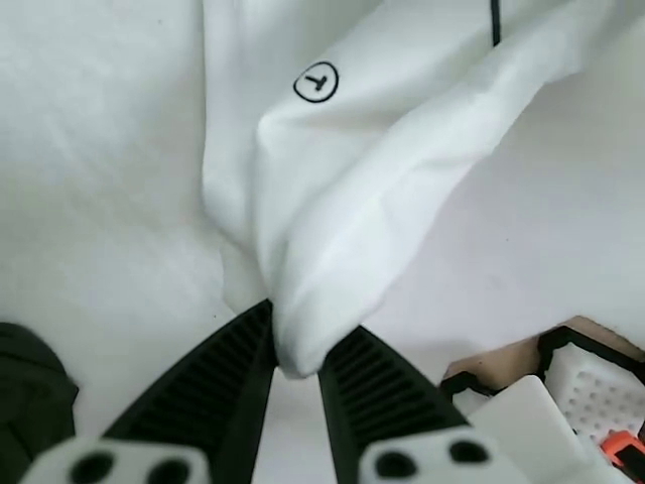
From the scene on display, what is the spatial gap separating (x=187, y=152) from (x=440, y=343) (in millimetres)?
148

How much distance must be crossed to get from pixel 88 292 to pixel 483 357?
19.2 centimetres

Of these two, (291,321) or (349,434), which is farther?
(291,321)

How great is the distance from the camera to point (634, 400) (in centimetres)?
23.3

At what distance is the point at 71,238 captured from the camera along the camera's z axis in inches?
7.29

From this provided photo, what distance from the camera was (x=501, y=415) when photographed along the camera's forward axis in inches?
8.12

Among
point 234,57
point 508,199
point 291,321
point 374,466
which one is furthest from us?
point 508,199

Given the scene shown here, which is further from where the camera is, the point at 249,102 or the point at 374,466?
the point at 249,102

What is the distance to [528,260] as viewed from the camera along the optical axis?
8.14 inches

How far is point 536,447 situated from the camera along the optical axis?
0.186 m

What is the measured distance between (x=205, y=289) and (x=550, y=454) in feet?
0.513

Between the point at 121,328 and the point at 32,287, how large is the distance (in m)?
0.040

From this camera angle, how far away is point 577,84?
0.171 metres

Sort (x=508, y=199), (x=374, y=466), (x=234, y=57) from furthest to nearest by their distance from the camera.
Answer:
(x=508, y=199)
(x=234, y=57)
(x=374, y=466)

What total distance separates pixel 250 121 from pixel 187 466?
0.389ft

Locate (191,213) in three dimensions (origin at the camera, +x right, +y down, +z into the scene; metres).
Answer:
(-0.053, -0.012, 0.184)

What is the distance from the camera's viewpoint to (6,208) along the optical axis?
6.98 inches

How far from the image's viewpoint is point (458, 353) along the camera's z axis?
0.757 ft

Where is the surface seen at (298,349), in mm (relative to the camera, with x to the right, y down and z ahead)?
(-6, 28, 118)

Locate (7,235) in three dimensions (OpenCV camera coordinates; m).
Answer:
(-0.126, -0.003, 0.183)

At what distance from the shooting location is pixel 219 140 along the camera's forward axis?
16.2 cm

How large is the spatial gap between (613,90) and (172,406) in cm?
18.6

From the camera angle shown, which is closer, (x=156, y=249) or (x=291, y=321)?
(x=291, y=321)
